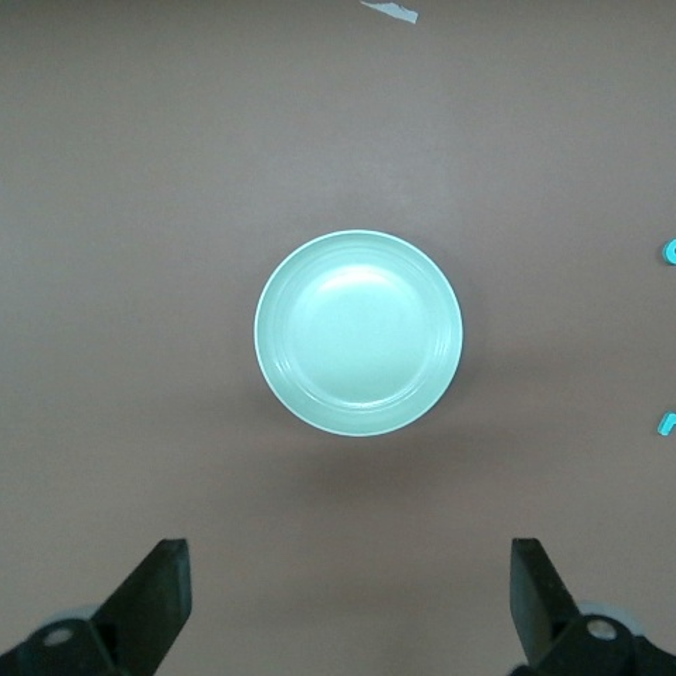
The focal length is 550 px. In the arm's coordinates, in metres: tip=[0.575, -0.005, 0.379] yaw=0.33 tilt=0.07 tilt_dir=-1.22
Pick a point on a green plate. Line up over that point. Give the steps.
Green plate: pixel (358, 327)
Going straight down, the gripper lands at: (375, 346)
Gap right in the picture ~ -0.017 m
Gap up in the picture ~ 0.019 m
Picture right, in the arm's axes = (cos(yaw), sin(yaw)) = (cos(0.33), sin(0.33)) = (0.946, 0.324)
Picture up, in the arm's axes = (-sin(yaw), cos(yaw)) = (-0.324, 0.946)
Move = gap right * picture right + gap up * picture up = -0.017 * (0.946, 0.324) + 0.019 * (-0.324, 0.946) = (-0.022, 0.012) m
Target = tip + move = (0.575, -0.005) + (-0.022, 0.012) = (0.553, 0.007) m
Distance to move = sqrt((-0.022)**2 + 0.012**2) = 0.025 m
Lined up before the move (within 0.02 m)? 0.025 >= 0.02, so no
